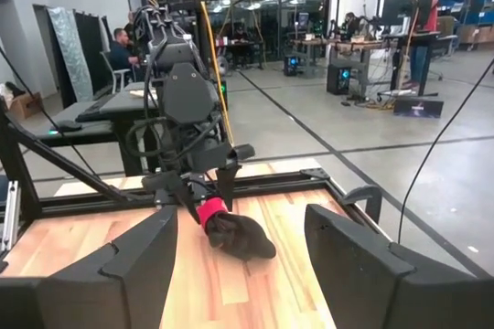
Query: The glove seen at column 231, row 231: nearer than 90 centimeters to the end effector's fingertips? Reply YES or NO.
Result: YES.
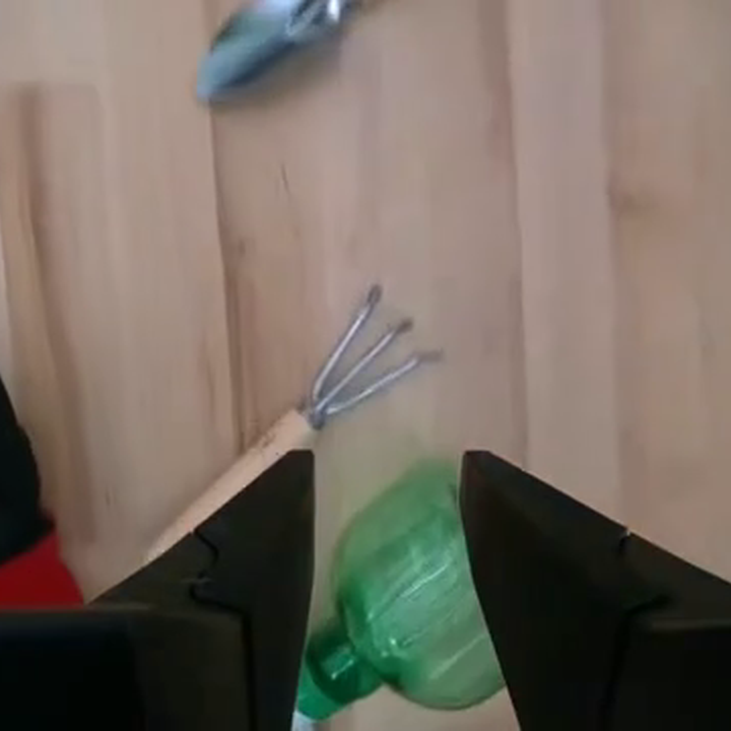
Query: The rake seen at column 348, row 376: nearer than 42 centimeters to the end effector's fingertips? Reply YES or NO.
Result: YES.
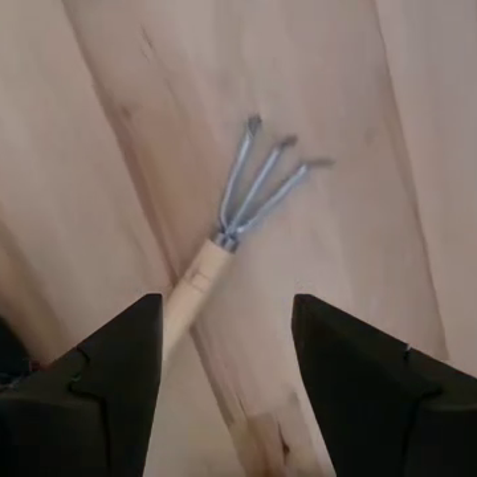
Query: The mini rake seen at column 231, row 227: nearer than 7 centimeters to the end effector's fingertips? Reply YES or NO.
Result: NO.
